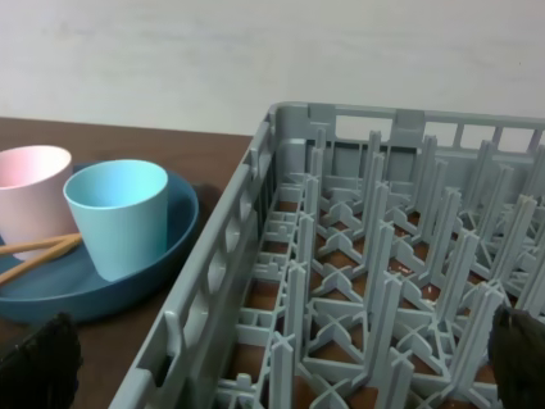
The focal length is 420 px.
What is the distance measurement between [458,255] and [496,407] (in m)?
0.09

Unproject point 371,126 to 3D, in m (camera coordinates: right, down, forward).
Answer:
(0.124, -0.099, 0.521)

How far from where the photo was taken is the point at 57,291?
339 mm

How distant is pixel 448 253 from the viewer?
36.6 cm

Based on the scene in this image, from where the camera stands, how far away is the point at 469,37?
517 mm

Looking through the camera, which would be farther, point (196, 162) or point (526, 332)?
point (196, 162)

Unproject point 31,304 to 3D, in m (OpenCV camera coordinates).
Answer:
(-0.157, 0.065, 0.271)

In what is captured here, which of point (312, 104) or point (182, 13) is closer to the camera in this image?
point (312, 104)

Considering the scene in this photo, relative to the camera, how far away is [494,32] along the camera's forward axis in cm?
51.0

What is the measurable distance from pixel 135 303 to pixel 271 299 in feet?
0.34

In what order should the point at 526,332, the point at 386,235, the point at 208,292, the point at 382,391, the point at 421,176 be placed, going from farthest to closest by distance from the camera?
1. the point at 421,176
2. the point at 386,235
3. the point at 208,292
4. the point at 382,391
5. the point at 526,332

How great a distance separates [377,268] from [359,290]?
53 millimetres

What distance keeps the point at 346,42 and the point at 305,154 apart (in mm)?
186

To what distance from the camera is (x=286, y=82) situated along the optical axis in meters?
0.58

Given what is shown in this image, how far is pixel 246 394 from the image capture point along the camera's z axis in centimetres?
25.1

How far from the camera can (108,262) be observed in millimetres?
326

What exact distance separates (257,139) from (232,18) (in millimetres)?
264

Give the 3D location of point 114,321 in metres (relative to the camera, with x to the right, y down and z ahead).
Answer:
(-0.119, 0.088, 0.317)

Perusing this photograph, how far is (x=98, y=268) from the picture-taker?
34.1cm

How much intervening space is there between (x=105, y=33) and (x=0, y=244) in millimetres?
355

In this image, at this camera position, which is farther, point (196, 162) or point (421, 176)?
point (196, 162)

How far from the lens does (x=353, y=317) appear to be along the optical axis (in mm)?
304

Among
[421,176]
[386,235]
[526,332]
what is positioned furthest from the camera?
[421,176]
